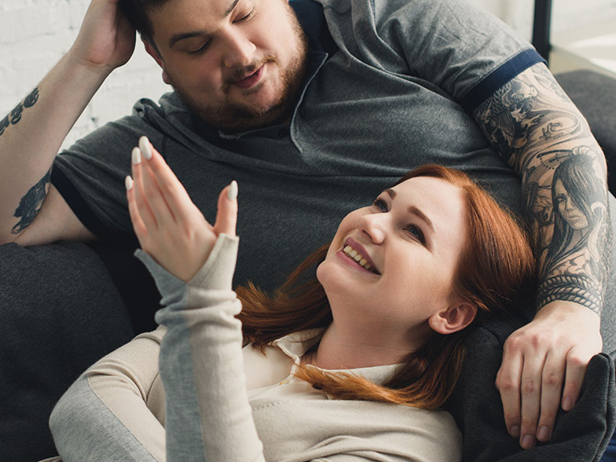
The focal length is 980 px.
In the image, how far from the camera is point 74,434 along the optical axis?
123 centimetres

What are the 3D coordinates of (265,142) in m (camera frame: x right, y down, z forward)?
(-0.07, -0.15, 1.67)

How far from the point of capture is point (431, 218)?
128cm

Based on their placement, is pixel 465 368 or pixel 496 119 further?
pixel 496 119

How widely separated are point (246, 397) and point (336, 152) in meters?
0.73

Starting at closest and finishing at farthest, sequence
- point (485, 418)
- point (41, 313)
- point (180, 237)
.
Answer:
1. point (180, 237)
2. point (485, 418)
3. point (41, 313)

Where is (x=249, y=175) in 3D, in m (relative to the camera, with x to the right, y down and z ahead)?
(-0.10, -0.09, 1.68)

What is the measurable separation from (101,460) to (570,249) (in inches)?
27.0

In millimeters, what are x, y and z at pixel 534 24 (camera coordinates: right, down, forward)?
(659, -602, 2933)

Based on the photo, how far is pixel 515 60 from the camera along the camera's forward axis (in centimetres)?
161

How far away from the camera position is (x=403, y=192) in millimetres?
1310

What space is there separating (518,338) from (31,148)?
0.85m

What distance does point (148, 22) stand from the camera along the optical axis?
161 cm

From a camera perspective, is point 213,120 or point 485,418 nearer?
point 485,418

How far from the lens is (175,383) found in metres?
0.95

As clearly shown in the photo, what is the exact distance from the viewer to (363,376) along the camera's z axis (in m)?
1.27

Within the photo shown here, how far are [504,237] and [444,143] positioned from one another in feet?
0.99

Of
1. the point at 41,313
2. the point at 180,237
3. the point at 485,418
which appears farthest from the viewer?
the point at 41,313

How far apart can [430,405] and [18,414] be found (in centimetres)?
61

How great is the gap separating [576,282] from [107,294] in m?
0.72

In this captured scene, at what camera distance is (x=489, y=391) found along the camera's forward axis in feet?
4.01

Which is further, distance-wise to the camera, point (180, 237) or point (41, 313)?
point (41, 313)

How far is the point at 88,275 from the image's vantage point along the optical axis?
5.16ft
